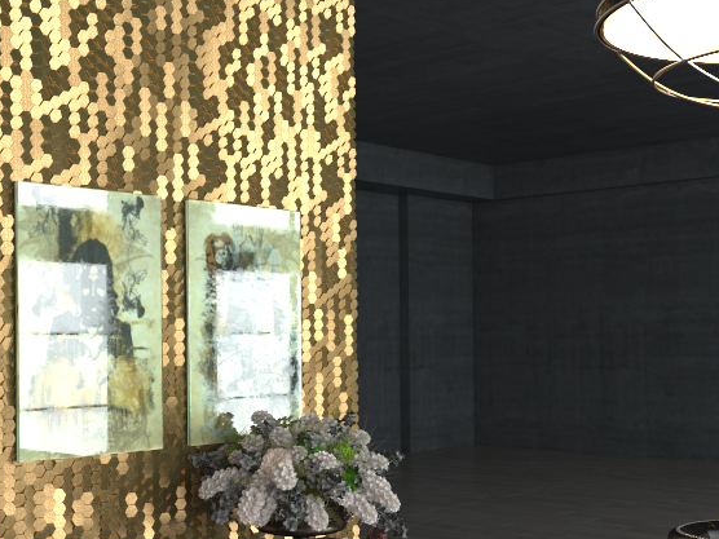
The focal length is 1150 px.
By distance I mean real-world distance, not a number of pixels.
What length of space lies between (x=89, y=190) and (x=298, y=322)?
1.32 metres

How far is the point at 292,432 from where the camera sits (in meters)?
4.86

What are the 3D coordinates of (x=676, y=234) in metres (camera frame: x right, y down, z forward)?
(4.36, -0.47, 16.12)

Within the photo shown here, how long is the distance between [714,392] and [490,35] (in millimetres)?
7501

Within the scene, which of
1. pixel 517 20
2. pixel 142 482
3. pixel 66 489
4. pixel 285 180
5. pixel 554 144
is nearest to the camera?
pixel 66 489

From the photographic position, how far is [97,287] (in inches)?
180

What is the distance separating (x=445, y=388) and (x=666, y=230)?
4.00 meters

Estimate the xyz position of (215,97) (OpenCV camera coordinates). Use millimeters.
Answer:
(-649, -771, 5173)

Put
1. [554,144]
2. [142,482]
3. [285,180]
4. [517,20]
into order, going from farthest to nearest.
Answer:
[554,144]
[517,20]
[285,180]
[142,482]

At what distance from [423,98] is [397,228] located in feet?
14.7

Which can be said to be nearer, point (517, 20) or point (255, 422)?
point (255, 422)

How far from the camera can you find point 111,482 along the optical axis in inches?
181

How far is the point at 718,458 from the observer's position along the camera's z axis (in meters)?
15.6

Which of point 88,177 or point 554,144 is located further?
point 554,144

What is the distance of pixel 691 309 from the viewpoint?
15925 mm

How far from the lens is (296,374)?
5442 millimetres

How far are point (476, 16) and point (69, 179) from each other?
5758 mm

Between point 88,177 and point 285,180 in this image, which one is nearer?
point 88,177

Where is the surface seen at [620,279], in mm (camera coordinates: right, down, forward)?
(3712, 157, 16637)

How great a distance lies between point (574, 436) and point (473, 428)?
1777mm

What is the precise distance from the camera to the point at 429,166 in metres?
16.6

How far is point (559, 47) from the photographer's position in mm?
10693

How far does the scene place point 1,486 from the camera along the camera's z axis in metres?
4.22
